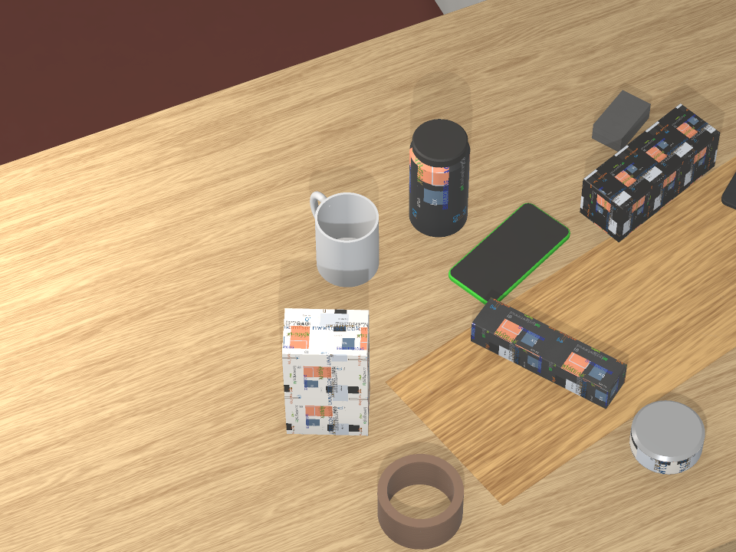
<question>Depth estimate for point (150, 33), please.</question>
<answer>4.43 metres.</answer>
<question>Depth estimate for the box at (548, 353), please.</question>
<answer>2.90 metres.</answer>
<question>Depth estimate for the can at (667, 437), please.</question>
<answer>2.83 metres.</answer>
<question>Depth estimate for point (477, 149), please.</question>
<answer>3.14 metres.</answer>
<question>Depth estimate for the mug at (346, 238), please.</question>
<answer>3.05 metres.</answer>
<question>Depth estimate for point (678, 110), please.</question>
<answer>3.09 metres.</answer>
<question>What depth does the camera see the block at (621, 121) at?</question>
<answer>3.13 metres.</answer>
